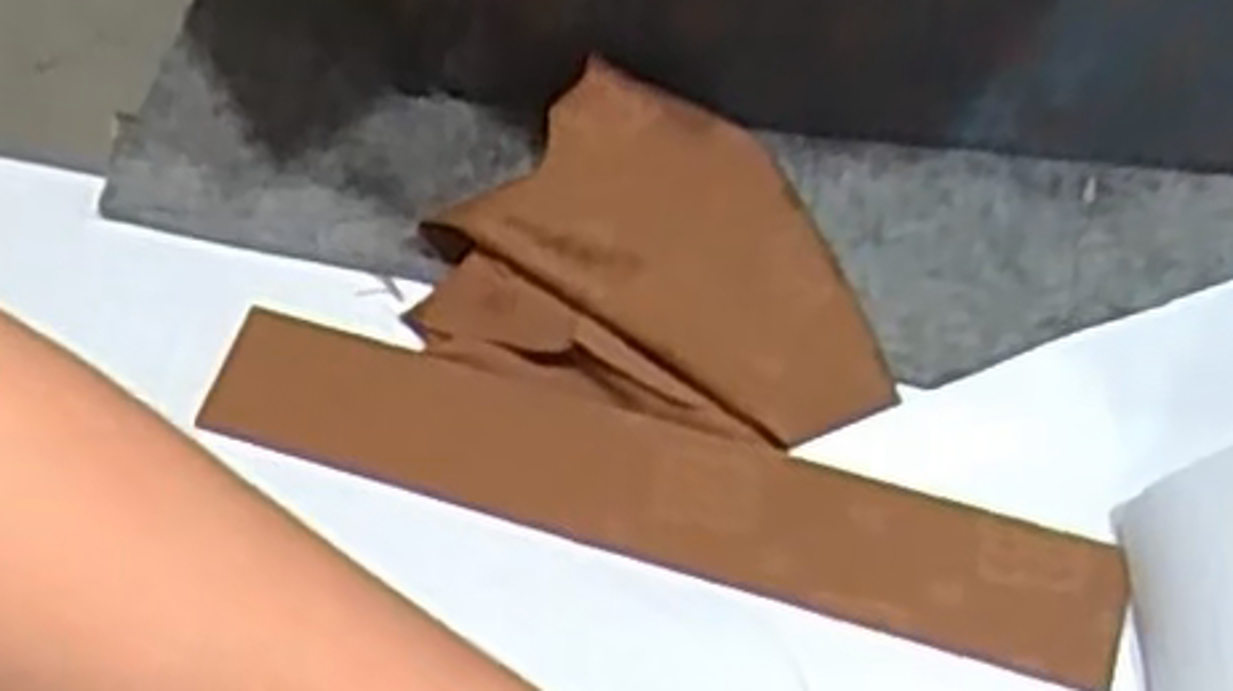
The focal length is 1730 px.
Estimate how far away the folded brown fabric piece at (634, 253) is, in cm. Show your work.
Opposite edges: (539, 156), (897, 397)
Real span: about 16.1 cm
Apparent span = sqrt((897 - 539)^2 + (397 - 156)^2) = 432 px
Distance from the camera = focal length * real span / apparent span = 1730 * 16.1 / 432 = 64.5 cm
